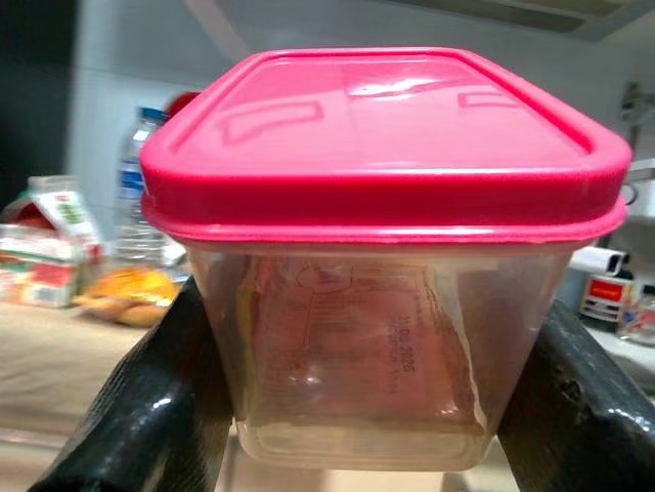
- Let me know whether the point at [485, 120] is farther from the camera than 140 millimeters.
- No.
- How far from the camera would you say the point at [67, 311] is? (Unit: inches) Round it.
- About 14 inches.
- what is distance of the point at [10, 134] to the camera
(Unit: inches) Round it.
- About 31 inches.
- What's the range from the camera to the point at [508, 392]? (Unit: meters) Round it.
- About 0.07 meters.
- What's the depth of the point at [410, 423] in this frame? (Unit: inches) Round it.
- About 3 inches.
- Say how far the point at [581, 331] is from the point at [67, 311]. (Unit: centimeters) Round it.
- About 39 centimeters.
